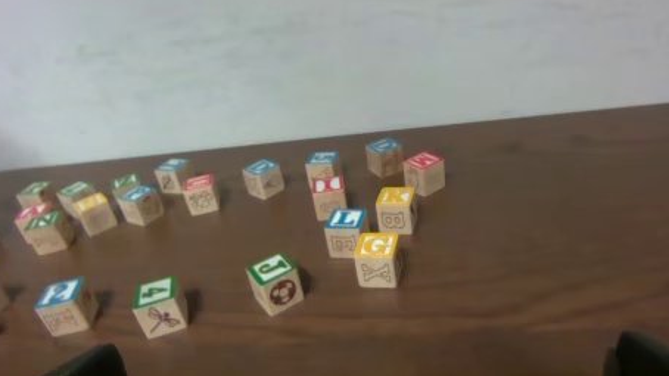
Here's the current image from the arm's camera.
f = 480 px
the white wall @ (363, 34) depth from viewpoint (cm)	56.2
pixel (649, 307) range from camera (cm)	29.6
measured depth of pixel (58, 58) (cm)	62.5
pixel (472, 226) z-depth (cm)	40.6
pixel (320, 146) z distance from camera (cm)	60.8
est. distance pixel (621, 78) to the white wall @ (363, 34) (cm)	30.8
camera range to pixel (621, 78) (cm)	55.0
camera depth of pixel (528, 143) (cm)	52.3
